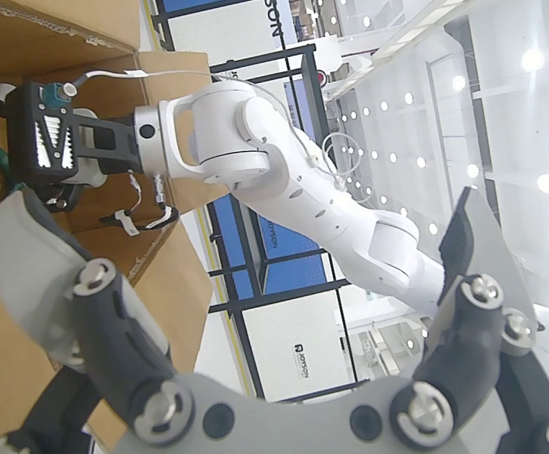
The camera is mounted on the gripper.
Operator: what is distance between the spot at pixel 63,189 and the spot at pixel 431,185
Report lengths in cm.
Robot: 614.3 centimetres.
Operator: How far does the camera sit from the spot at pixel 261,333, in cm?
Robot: 340.0 centimetres.
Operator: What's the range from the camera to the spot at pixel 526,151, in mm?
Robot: 4137 millimetres.
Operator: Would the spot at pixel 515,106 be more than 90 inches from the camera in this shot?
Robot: Yep.
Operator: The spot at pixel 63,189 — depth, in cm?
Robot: 32.5 centimetres.
